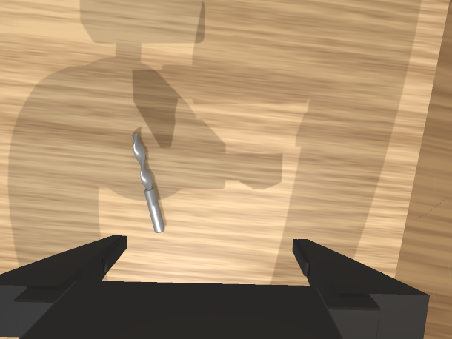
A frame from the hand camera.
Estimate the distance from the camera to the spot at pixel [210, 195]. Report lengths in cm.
Depth: 21.7 cm.

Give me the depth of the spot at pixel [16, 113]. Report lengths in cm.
20.6 cm, roughly.

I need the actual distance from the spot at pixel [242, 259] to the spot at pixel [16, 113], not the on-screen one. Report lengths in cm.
That's roughly 20.2 cm.

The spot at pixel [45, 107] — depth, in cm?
The camera is 20.5 cm from the spot at pixel [45, 107].

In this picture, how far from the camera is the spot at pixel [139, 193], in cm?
21.6 cm.

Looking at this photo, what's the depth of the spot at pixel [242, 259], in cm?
Roughly 22.4 cm from the viewpoint.

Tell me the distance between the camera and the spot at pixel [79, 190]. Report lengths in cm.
Somewhere near 21.5 cm.

